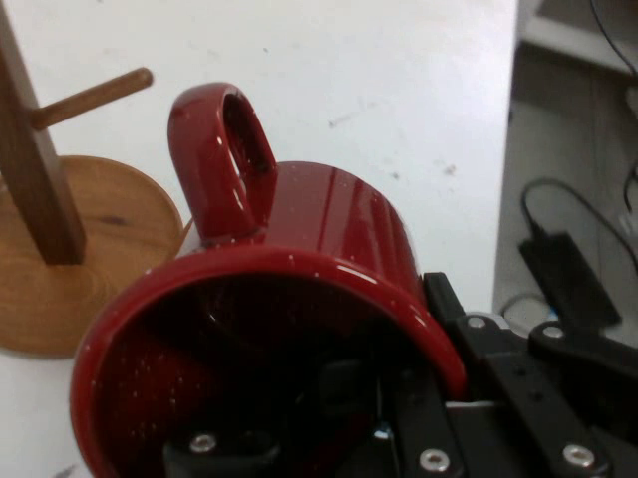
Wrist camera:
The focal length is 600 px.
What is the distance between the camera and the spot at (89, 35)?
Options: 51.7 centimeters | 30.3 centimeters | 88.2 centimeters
51.7 centimeters
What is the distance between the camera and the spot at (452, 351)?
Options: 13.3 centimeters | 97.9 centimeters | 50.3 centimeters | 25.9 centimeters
13.3 centimeters
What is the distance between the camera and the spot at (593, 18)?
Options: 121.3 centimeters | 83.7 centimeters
121.3 centimeters
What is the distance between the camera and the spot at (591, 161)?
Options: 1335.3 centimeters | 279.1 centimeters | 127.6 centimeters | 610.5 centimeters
127.6 centimeters
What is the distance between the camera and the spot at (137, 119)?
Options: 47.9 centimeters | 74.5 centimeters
47.9 centimeters
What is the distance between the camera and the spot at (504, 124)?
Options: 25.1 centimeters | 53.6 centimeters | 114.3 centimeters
53.6 centimeters
